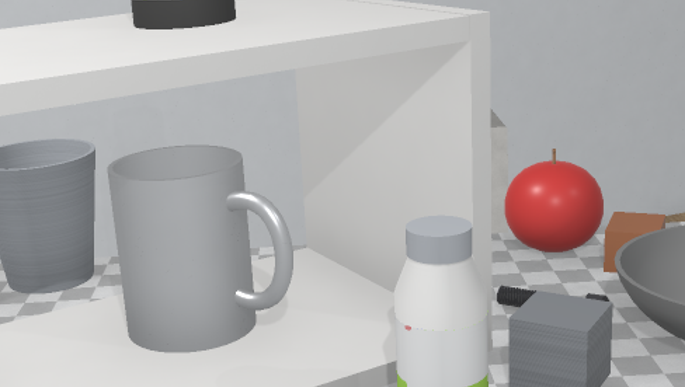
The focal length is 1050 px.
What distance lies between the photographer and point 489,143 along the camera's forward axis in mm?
550

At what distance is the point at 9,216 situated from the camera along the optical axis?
68.0cm

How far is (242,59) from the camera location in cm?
46.5

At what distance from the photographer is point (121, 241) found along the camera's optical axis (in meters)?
0.57

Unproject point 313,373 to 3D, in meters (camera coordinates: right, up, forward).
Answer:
(-0.015, -0.094, 0.540)

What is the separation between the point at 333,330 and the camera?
591mm

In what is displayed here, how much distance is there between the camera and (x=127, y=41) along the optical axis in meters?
0.51

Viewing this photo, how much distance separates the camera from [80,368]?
56.0 centimetres

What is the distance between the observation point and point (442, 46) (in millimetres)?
549

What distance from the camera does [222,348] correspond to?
0.57 m
